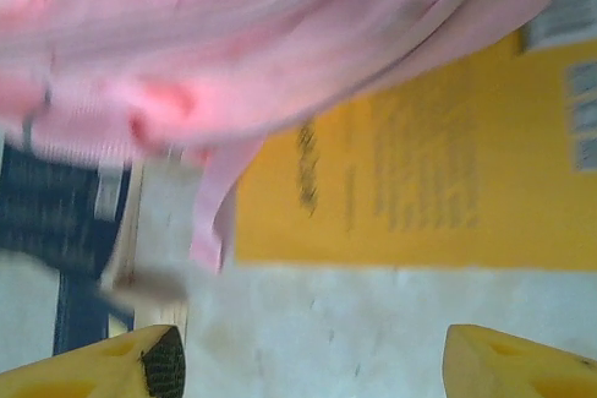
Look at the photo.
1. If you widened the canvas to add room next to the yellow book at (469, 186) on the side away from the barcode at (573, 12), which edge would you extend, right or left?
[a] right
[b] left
b
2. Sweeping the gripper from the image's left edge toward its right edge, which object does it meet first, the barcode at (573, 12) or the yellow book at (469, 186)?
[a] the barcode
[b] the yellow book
b
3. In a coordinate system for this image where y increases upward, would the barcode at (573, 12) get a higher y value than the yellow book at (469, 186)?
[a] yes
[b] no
a
